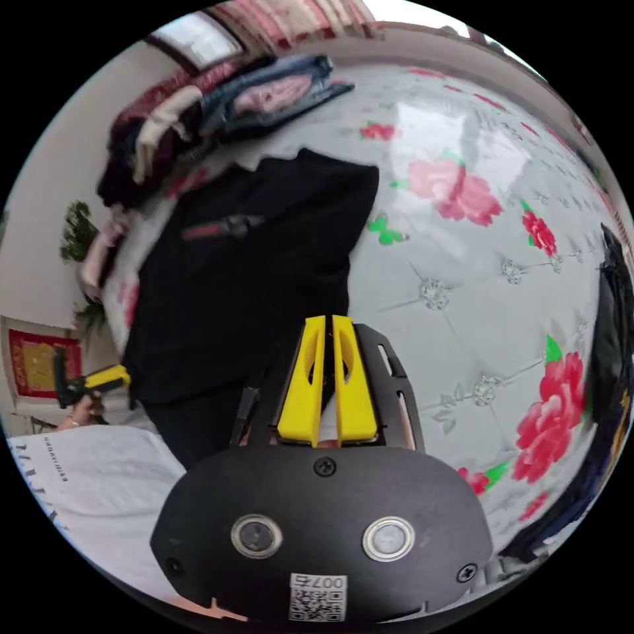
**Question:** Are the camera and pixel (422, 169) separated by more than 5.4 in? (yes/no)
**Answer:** Yes

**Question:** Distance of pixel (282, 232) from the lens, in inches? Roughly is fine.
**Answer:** The depth is 7 in.

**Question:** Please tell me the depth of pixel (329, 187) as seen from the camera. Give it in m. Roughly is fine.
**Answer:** 0.18 m, roughly.

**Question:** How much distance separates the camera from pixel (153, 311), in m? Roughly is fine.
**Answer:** Somewhere near 0.24 m.

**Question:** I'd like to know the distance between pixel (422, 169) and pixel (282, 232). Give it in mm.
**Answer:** Just about 213 mm.

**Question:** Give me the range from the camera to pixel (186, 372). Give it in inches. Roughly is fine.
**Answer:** Maybe 8 in.

